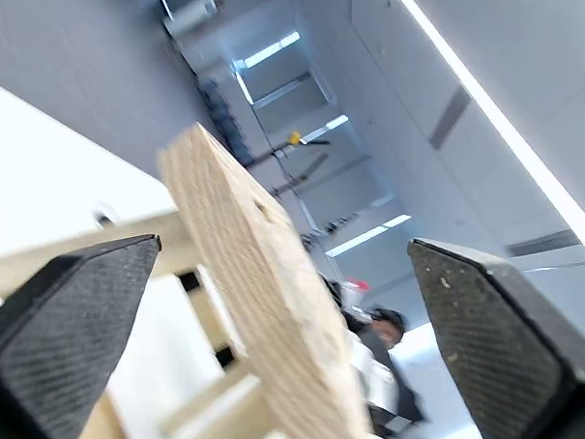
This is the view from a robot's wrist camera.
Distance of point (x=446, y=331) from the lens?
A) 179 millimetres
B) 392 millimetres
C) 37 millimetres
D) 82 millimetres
D)
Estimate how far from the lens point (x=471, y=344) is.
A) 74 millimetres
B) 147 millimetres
A)
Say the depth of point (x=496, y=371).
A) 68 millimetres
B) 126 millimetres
A)
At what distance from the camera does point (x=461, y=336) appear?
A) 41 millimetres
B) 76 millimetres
B)
